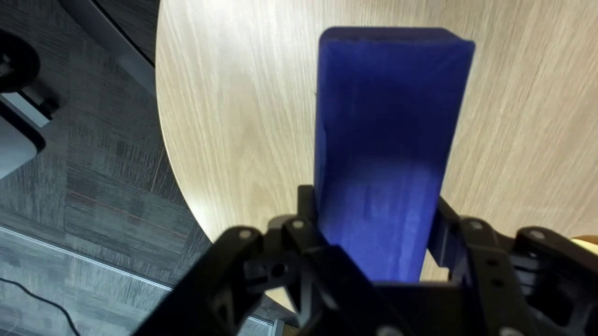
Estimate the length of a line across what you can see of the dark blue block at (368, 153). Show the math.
True size ≈ 4.9 cm
Opposite edges: (315, 151), (447, 156)
Size in pixels = √((447 - 315)² + (156 - 151)²) = 132 px
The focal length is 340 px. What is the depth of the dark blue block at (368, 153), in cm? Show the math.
Depth = focal length × true size / size in pixels = 340 × 4.9 / 132 = 12.6 cm
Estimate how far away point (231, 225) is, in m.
0.49
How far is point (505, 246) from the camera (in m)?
0.12
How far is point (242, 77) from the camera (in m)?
0.35
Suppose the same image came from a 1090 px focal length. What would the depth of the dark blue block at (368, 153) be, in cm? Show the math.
Depth = focal length × true size / size in pixels = 1090 × 4.9 / 132 = 40.5 cm
